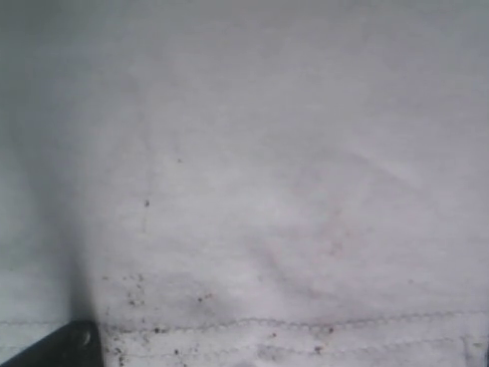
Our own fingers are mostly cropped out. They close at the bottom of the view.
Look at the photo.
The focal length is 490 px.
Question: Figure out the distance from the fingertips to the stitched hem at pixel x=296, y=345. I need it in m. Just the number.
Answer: 0.004

